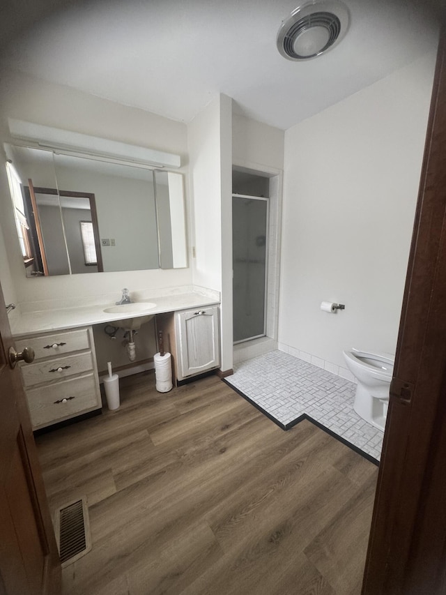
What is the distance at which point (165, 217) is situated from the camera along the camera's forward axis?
2.37 meters

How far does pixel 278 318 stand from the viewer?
293 cm

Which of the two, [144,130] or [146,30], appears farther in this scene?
[144,130]

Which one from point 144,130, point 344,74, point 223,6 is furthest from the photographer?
point 144,130

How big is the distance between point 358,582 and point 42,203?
287 cm

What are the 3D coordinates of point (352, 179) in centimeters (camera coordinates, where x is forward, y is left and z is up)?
(202, -114, 103)

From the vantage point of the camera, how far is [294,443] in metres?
1.54

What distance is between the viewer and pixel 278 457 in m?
1.44

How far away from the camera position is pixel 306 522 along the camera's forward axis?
1.11 metres

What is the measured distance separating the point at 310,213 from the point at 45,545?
2.81 meters

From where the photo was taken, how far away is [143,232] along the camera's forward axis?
2275 millimetres

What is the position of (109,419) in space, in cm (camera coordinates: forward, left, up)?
(179, 89, -95)

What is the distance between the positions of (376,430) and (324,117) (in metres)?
2.68

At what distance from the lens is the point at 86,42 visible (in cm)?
140

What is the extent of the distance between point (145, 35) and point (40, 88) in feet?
3.19

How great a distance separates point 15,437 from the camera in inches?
25.9

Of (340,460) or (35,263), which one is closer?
(340,460)

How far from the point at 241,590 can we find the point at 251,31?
2722 millimetres

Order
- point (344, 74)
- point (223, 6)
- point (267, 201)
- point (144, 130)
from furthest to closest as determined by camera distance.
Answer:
point (267, 201)
point (144, 130)
point (344, 74)
point (223, 6)

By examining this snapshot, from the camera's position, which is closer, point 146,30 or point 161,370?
point 146,30

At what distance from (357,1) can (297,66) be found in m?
0.50

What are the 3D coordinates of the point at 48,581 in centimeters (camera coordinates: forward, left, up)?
(79, 60, -97)

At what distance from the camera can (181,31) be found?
4.32ft
